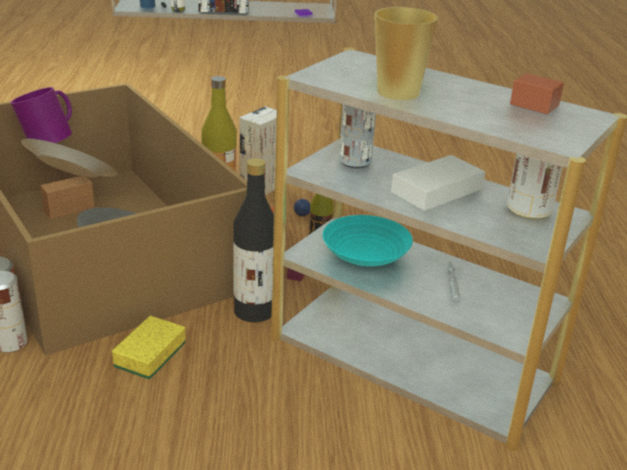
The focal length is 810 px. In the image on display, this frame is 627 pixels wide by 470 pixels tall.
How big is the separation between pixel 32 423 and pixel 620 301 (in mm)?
1091

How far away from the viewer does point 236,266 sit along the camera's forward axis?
1428mm

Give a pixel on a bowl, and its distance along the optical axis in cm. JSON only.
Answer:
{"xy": [367, 240], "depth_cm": 139.9}

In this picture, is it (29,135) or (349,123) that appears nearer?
(349,123)

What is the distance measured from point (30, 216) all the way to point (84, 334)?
1.570 feet

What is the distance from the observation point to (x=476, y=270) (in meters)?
1.338

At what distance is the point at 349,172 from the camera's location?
1.281 meters

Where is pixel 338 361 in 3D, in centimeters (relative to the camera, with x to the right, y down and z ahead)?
(4.2, 21.3, 136.8)

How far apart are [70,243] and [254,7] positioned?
2.171 meters

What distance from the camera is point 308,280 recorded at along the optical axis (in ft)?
5.238

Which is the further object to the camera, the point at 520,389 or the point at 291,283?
the point at 291,283

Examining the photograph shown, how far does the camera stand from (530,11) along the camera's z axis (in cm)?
346.3

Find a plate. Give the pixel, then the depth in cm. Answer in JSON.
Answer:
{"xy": [68, 159], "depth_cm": 166.8}

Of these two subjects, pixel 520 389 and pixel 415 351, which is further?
pixel 415 351

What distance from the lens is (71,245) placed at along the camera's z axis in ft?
4.249

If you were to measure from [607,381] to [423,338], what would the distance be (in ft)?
1.029

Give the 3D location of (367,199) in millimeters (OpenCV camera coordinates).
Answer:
(81, -53, 1205)

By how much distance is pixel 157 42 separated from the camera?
2857 mm

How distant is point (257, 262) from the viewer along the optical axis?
1.405 metres
